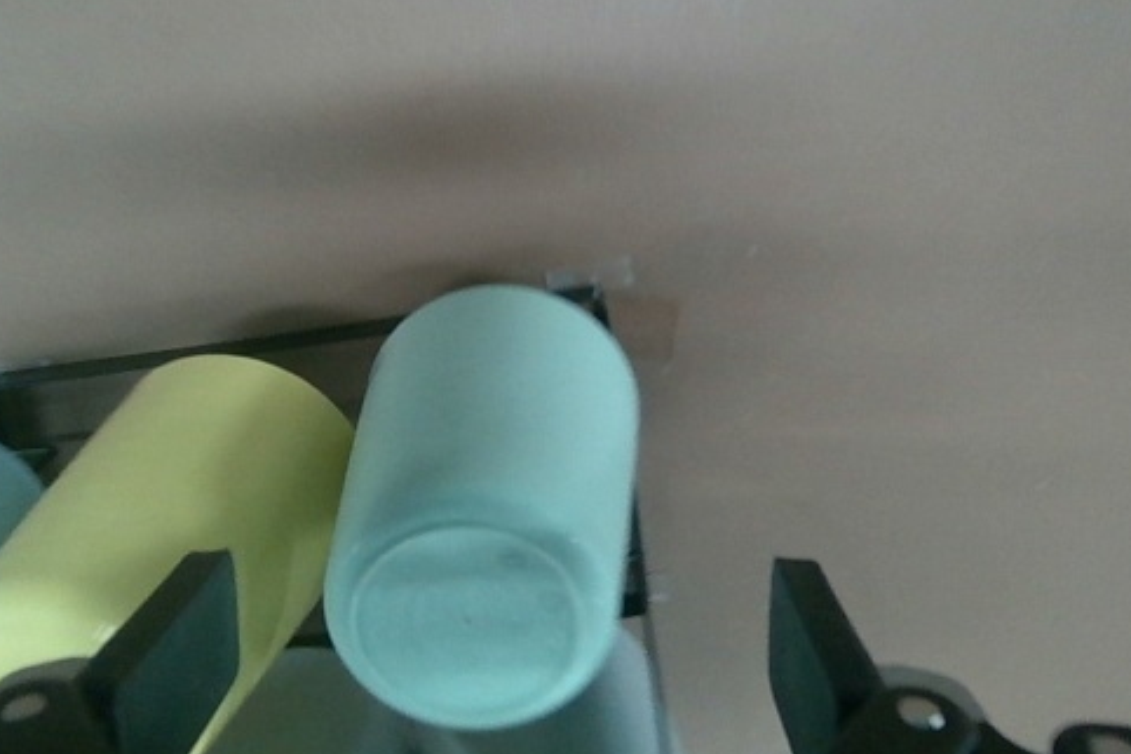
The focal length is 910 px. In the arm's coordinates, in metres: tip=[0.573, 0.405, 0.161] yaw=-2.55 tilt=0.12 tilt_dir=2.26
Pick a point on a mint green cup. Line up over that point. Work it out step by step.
Mint green cup: at (484, 506)
Where the gripper would land: (512, 562)
Error right in the picture ≈ -0.005 m
Error up in the picture ≈ 0.011 m
Picture right, in the arm's axes = (cos(yaw), sin(yaw)) = (cos(-2.55), sin(-2.55)) = (-0.830, -0.558)
Picture up, in the arm's axes = (-sin(yaw), cos(yaw)) = (0.558, -0.830)
Move = error right × picture right + error up × picture up = -0.005 × (-0.830, -0.558) + 0.011 × (0.558, -0.830) = (0.010, -0.006) m
New position = tip + move = (0.573, 0.405) + (0.010, -0.006) = (0.583, 0.399) m
Length of the move = √(0.010² + (-0.006)²) = 0.012 m
Lined up before moving (within 0.02 m)? 0.012 < 0.02, so yes
